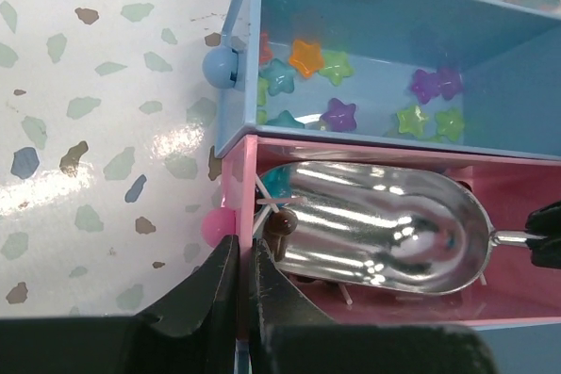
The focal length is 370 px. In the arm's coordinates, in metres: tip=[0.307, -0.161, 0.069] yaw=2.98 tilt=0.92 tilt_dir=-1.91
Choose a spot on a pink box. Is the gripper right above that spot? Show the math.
Pink box: at (519, 293)
Going straight down, the gripper lands at: (225, 233)
Offset right in the picture ≈ 0.150 m
Offset up in the picture ≈ -0.031 m
Picture right, in the arm's axes = (cos(yaw), sin(yaw)) = (cos(2.98), sin(2.98)) = (-0.987, 0.161)
Picture up, in the arm's axes = (-sin(yaw), cos(yaw)) = (-0.161, -0.987)
Move = offset right * picture right + offset up * picture up = 0.150 * (-0.987, 0.161) + (-0.031) * (-0.161, -0.987) = (-0.143, 0.055) m
New position = tip + move = (0.307, -0.161) + (-0.143, 0.055) = (0.164, -0.106) m
Distance to move = sqrt((-0.143)^2 + 0.055^2) = 0.153 m
Lined up (within 0.02 m)? 0.153 >= 0.02, so no
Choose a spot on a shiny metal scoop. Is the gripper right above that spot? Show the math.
Shiny metal scoop: at (406, 230)
Going straight down, the gripper lands at: (225, 233)
Offset right in the picture ≈ 0.077 m
Offset up in the picture ≈ 0.004 m
Picture right, in the arm's axes = (cos(yaw), sin(yaw)) = (cos(2.98), sin(2.98)) = (-0.987, 0.161)
Picture up, in the arm's axes = (-sin(yaw), cos(yaw)) = (-0.161, -0.987)
Move = offset right * picture right + offset up * picture up = 0.077 * (-0.987, 0.161) + 0.004 * (-0.161, -0.987) = (-0.077, 0.008) m
New position = tip + move = (0.307, -0.161) + (-0.077, 0.008) = (0.230, -0.153) m
Distance to move = sqrt((-0.077)^2 + 0.008^2) = 0.077 m
Lined up (within 0.02 m)? 0.077 >= 0.02, so no
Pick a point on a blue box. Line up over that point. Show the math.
Blue box: at (396, 25)
Going straight down, the gripper lands at: (225, 233)
Offset right in the picture ≈ 0.085 m
Offset up in the picture ≈ 0.111 m
Picture right, in the arm's axes = (cos(yaw), sin(yaw)) = (cos(2.98), sin(2.98)) = (-0.987, 0.161)
Picture up, in the arm's axes = (-sin(yaw), cos(yaw)) = (-0.161, -0.987)
Move = offset right * picture right + offset up * picture up = 0.085 * (-0.987, 0.161) + 0.111 * (-0.161, -0.987) = (-0.102, -0.096) m
New position = tip + move = (0.307, -0.161) + (-0.102, -0.096) = (0.205, -0.257) m
Distance to move = sqrt((-0.102)^2 + (-0.096)^2) = 0.140 m
Lined up to begin with (within 0.02 m)? 0.140 >= 0.02, so no
